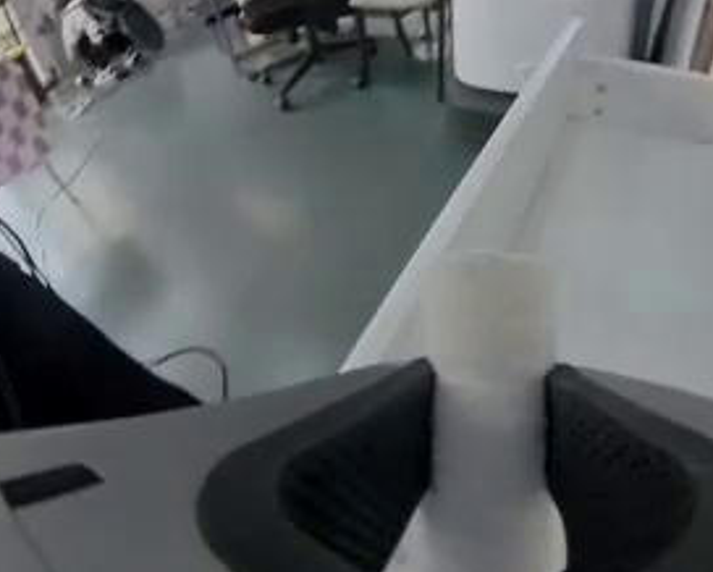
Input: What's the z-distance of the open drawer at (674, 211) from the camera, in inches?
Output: ~10.8 in
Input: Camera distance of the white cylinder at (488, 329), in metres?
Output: ~0.105 m
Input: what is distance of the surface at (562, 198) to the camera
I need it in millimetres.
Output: ~325 mm
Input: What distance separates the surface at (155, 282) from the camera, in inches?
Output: ~60.6 in
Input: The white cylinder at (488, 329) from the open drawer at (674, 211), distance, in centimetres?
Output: ~30.6 cm
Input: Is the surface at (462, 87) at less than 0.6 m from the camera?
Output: No
